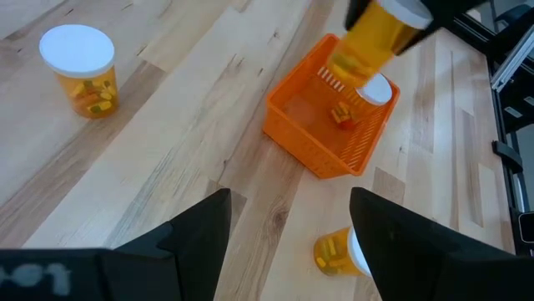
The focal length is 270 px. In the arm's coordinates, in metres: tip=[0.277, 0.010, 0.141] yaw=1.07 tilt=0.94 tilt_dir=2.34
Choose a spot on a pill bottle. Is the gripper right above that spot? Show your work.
Pill bottle: at (77, 49)
Spot straight below the gripper: (216, 258)
Gap right in the picture ≈ -0.128 m
Gap up in the picture ≈ 0.121 m
Picture right, in the arm's axes = (cos(yaw), sin(yaw)) = (cos(1.07), sin(1.07)) = (0.480, 0.877)
Picture up, in the arm's axes = (-sin(yaw), cos(yaw)) = (-0.877, 0.480)
Move = gap right * picture right + gap up * picture up = -0.128 * (0.480, 0.877) + 0.121 * (-0.877, 0.480) = (-0.168, -0.054) m
New position = tip + move = (0.277, 0.010) + (-0.168, -0.054) = (0.109, -0.044) m
Distance to move = sqrt((-0.168)^2 + (-0.054)^2) = 0.176 m
Lined up (within 0.02 m)? 0.176 >= 0.02, so no
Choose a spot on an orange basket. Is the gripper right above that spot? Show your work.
Orange basket: at (310, 87)
Spot straight below the gripper: (216, 258)
Gap right in the picture ≈ 0.099 m
Gap up in the picture ≈ 0.214 m
Picture right, in the arm's axes = (cos(yaw), sin(yaw)) = (cos(1.07), sin(1.07)) = (0.480, 0.877)
Picture up, in the arm's axes = (-sin(yaw), cos(yaw)) = (-0.877, 0.480)
Move = gap right * picture right + gap up * picture up = 0.099 * (0.480, 0.877) + 0.214 * (-0.877, 0.480) = (-0.140, 0.190) m
New position = tip + move = (0.277, 0.010) + (-0.140, 0.190) = (0.137, 0.200) m
Distance to move = sqrt((-0.140)^2 + 0.190^2) = 0.236 m
Lined up (within 0.02 m)? 0.236 >= 0.02, so no
